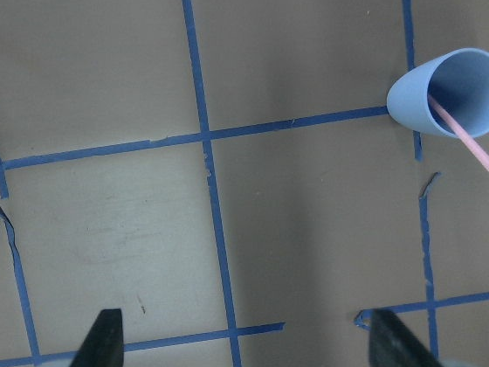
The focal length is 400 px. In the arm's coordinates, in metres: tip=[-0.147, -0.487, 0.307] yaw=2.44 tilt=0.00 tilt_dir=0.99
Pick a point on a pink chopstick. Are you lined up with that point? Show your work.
Pink chopstick: at (476, 149)
Going straight down, the gripper lands at: (222, 194)
Gap right in the picture ~ 0.216 m
Gap up in the picture ~ 0.056 m
Picture right, in the arm's axes = (cos(yaw), sin(yaw)) = (cos(2.44), sin(2.44)) = (-0.764, 0.645)
Picture up, in the arm's axes = (-sin(yaw), cos(yaw)) = (-0.645, -0.764)
Move = gap right * picture right + gap up * picture up = 0.216 * (-0.764, 0.645) + 0.056 * (-0.645, -0.764) = (-0.201, 0.097) m
Target = tip + move = (-0.147, -0.487) + (-0.201, 0.097) = (-0.348, -0.390) m
Distance to move = sqrt((-0.201)**2 + 0.097**2) = 0.223 m
Lined up (within 0.02 m)? 0.223 >= 0.02, so no
